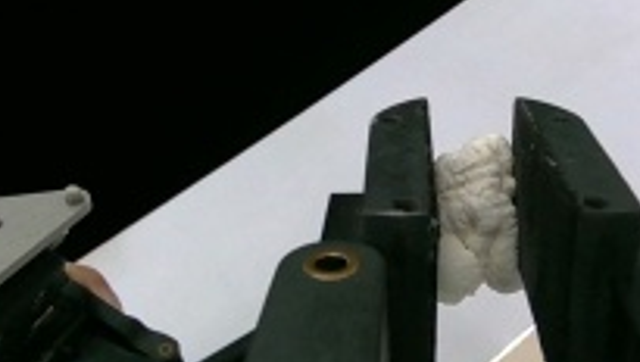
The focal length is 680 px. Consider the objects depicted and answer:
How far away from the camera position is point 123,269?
19.84 inches

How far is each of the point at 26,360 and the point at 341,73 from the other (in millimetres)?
1006

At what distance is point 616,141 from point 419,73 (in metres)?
0.198

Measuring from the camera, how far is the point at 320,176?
1.578ft

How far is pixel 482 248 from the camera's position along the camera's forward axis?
94 millimetres

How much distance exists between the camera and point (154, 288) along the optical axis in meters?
0.471

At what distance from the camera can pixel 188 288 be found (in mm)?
453

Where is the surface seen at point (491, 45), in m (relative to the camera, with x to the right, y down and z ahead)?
(0.135, -0.106, 0.512)

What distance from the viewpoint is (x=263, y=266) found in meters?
0.434

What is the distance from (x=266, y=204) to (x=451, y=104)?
14.6 centimetres

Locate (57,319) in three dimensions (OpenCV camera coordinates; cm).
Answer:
(-8.7, 4.6, 25.1)

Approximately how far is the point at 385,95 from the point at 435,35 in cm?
8.3

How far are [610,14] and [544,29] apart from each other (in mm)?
50

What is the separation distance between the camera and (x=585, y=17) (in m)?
0.479

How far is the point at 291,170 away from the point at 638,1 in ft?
0.932

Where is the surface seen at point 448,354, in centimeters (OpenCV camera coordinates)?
(6.0, 8.0, 31.8)

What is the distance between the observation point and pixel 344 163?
0.478 m

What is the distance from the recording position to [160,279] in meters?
0.476

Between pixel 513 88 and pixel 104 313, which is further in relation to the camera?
pixel 513 88
